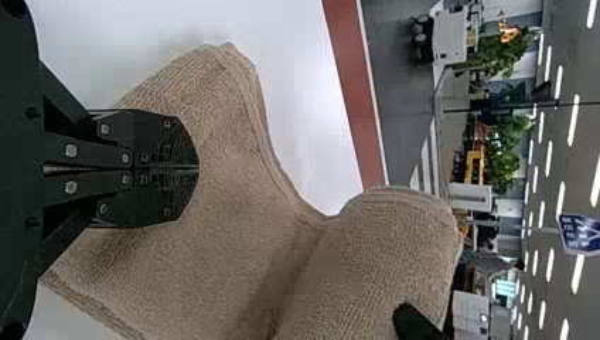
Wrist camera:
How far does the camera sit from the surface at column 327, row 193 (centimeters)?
about 41.9 centimeters

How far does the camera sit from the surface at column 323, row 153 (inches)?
about 15.9 inches

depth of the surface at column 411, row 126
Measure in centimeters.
about 451.2 centimeters

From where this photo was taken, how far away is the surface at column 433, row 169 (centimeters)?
about 603.2 centimeters

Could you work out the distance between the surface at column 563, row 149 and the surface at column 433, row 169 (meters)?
about 4.121 meters

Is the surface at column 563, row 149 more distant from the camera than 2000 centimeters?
no

